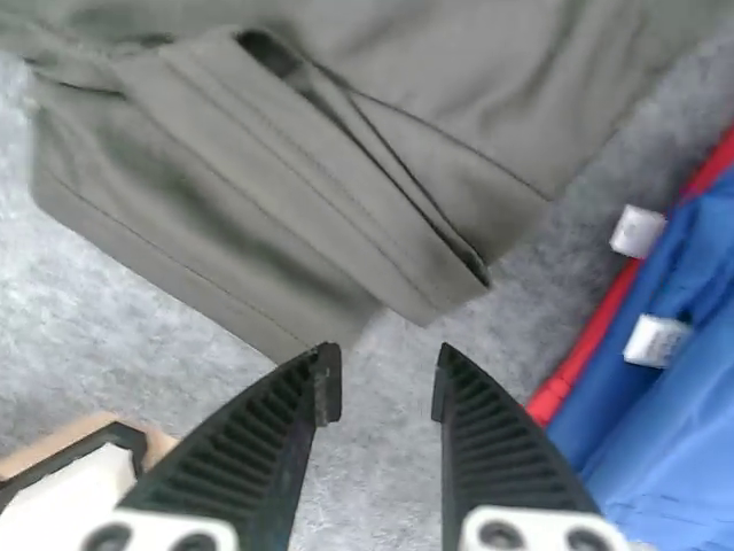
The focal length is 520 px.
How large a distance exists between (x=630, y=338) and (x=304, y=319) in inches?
4.23

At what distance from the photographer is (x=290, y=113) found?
0.162 m

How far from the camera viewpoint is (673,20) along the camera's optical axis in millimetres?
157

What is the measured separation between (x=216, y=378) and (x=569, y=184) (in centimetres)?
14.5

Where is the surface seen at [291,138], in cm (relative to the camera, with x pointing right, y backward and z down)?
(-2.8, -16.5, -4.4)

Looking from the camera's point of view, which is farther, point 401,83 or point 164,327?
point 164,327

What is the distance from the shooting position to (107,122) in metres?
0.161

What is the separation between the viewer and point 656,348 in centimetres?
15.0

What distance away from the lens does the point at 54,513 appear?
19.5cm

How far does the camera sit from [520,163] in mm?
172

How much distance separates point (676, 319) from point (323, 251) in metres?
0.110

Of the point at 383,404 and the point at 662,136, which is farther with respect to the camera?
the point at 383,404

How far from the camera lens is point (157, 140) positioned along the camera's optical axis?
16.4 cm

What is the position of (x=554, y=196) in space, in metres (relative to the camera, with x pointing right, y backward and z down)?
(0.060, -0.176, -0.027)

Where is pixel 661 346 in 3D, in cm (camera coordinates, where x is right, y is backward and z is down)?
(8.1, -14.9, 2.0)

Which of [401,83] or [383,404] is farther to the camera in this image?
[383,404]

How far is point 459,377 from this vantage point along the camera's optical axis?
119 millimetres

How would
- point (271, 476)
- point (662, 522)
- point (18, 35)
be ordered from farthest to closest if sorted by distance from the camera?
point (662, 522) → point (18, 35) → point (271, 476)

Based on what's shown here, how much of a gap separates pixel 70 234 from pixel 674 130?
203 mm

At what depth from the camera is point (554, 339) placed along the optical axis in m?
0.196

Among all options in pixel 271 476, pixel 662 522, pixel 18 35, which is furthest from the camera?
pixel 662 522

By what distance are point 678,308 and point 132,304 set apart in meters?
0.176

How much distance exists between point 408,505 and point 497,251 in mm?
118
